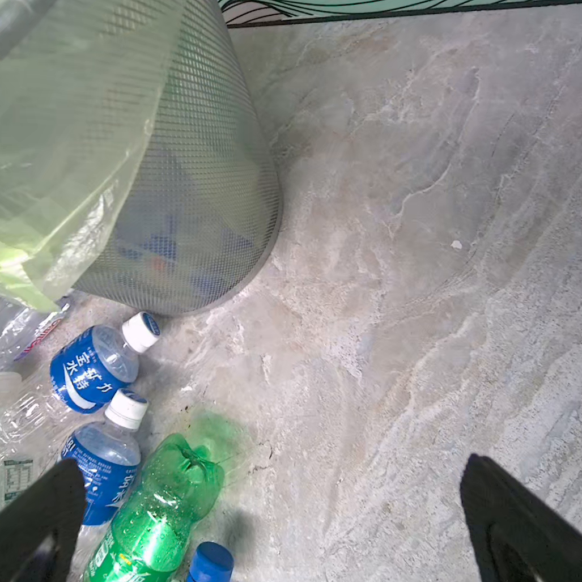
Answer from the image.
Drag the green bottle at (136, 560) horizontally toward the nearest side edge of the frame. Which of its sides is at the back, left or right? right
Which half of a mirrored copy of this photo contains the green bottle at (136, 560), left or right? right
